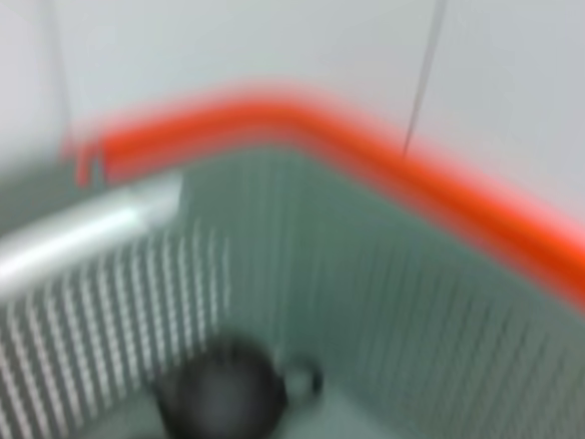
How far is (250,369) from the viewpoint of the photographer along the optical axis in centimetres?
37.6

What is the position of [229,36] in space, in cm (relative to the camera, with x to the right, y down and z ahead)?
(-4.3, -12.5, 41.8)

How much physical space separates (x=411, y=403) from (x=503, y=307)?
10.9 cm

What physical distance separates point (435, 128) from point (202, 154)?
0.432 feet

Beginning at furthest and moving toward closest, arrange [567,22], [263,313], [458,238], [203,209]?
[263,313] > [203,209] > [458,238] > [567,22]

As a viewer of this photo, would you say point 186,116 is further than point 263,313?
No

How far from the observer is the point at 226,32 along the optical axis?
16.51 inches

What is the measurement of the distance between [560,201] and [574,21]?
8.0 cm

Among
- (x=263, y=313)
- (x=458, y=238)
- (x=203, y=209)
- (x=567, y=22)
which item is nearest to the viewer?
(x=567, y=22)

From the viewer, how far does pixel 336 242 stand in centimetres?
37.5

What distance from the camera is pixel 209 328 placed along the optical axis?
1.394 ft

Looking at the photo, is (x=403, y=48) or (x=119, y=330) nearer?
(x=403, y=48)

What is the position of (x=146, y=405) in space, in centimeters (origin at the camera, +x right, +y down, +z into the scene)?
(-9.8, 12.6, 41.2)

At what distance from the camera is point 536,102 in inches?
10.91

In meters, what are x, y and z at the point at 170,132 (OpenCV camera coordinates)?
(-0.067, -0.048, 0.335)

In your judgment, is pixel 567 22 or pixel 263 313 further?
pixel 263 313

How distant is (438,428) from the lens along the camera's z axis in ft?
1.22

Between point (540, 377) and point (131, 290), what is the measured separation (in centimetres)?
23.2

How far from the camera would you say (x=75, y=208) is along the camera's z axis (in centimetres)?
31.6

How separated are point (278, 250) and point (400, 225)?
0.10m

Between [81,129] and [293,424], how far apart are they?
31.7 cm

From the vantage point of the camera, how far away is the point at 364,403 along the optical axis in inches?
16.40

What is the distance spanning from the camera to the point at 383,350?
0.38 m
